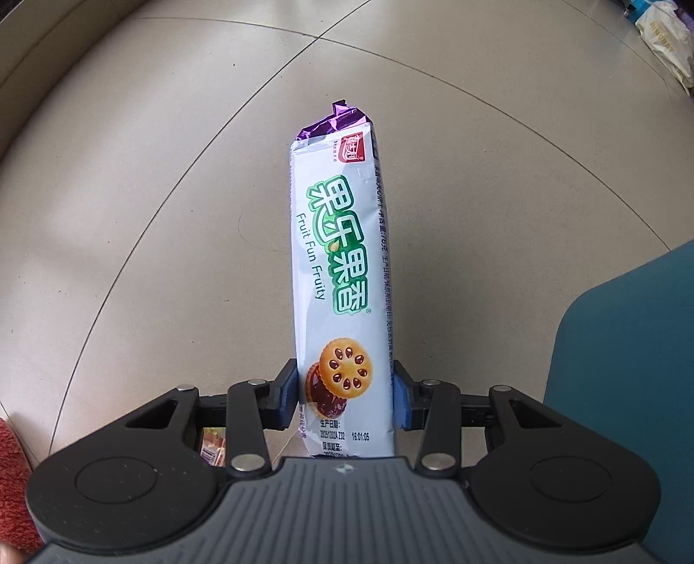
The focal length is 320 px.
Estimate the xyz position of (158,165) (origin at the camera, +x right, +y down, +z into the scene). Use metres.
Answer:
(-0.153, -0.100, 0.220)

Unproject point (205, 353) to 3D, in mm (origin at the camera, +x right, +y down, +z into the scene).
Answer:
(-89, 42, 190)

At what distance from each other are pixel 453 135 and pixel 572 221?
0.411ft

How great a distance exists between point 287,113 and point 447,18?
0.264 meters

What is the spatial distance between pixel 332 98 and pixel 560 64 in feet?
1.080

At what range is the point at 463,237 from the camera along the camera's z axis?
21.0 centimetres

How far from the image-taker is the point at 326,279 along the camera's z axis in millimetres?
122

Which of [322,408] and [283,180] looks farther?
[283,180]

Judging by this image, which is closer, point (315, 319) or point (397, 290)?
point (315, 319)

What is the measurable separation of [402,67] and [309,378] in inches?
11.11

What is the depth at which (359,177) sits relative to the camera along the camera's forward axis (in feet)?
0.395

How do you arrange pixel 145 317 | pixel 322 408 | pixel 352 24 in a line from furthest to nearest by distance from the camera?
1. pixel 352 24
2. pixel 145 317
3. pixel 322 408

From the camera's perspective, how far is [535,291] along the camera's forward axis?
0.665 ft

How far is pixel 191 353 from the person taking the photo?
189 millimetres

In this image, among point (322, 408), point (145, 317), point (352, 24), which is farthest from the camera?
point (352, 24)

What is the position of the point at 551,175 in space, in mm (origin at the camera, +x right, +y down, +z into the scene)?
(182, -98, 228)

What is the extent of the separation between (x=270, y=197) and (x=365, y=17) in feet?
0.868

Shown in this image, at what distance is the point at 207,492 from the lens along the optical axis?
47 mm

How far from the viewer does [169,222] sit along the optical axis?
0.684ft

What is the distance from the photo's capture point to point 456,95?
24.3cm

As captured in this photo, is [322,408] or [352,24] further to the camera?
[352,24]

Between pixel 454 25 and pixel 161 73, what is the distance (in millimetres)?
342

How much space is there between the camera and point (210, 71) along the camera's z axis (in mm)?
246
